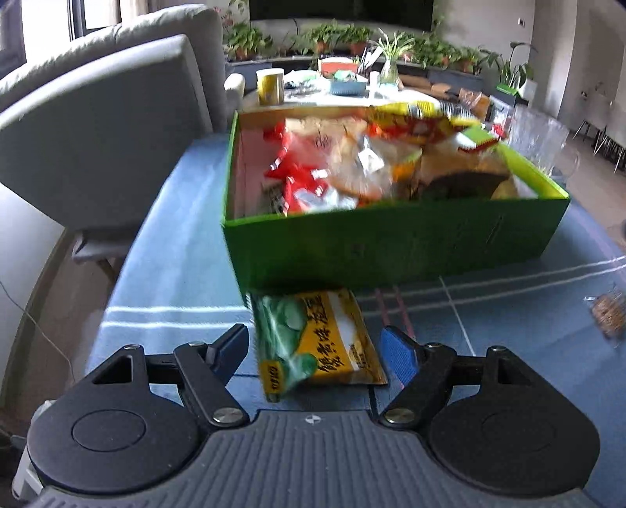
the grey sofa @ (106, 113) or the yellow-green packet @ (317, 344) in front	The yellow-green packet
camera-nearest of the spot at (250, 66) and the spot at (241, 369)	The spot at (241, 369)
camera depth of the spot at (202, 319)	178 mm
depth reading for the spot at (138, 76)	311 mm
